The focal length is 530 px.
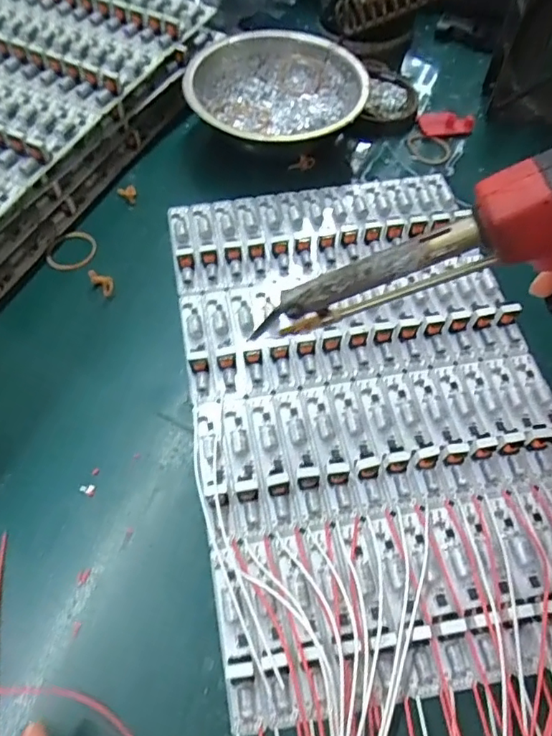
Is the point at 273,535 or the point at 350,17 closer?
the point at 273,535

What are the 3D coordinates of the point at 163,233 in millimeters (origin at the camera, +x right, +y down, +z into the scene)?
(-76, -90, 356)

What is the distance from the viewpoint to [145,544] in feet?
0.830

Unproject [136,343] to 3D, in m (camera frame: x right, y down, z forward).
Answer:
(-0.082, -0.014, 0.311)

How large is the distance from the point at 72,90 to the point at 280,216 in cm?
16.5

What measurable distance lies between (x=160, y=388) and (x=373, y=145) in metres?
0.247

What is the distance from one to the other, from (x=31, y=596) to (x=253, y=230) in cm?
24.1

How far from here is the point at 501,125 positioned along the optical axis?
0.416 meters

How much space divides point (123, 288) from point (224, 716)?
0.235 meters

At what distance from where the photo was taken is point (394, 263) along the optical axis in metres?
0.212

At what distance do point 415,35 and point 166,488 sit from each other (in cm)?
44.4

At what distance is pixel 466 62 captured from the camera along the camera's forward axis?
1.533 feet

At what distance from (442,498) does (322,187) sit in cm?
22.3

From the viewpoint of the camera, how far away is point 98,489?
10.46 inches

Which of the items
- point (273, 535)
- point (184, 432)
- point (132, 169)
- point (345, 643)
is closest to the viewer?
point (345, 643)

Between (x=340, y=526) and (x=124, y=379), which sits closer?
(x=340, y=526)

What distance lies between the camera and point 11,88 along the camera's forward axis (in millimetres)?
358

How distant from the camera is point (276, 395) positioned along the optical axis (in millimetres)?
290

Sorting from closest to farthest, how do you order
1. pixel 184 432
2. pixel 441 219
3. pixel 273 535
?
1. pixel 273 535
2. pixel 184 432
3. pixel 441 219

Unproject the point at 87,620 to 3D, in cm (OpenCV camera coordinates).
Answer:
(-8.5, 11.4, 23.7)

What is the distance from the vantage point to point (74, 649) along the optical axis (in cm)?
23.0

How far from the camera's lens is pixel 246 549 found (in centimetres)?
25.0
